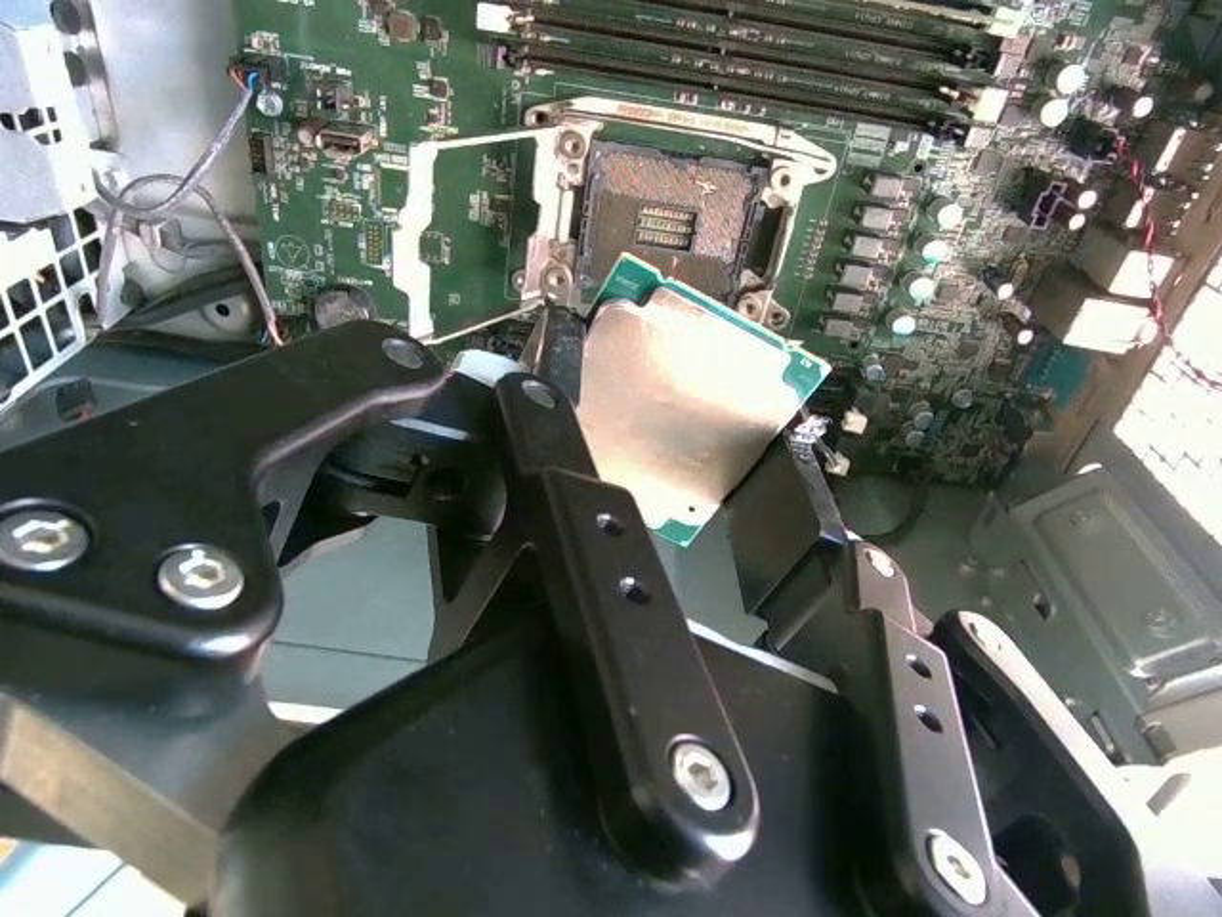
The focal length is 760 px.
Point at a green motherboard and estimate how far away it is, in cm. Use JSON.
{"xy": [978, 128], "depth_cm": 22.6}
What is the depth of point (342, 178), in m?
0.257
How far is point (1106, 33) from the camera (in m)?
0.225
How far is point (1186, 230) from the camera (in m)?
0.237
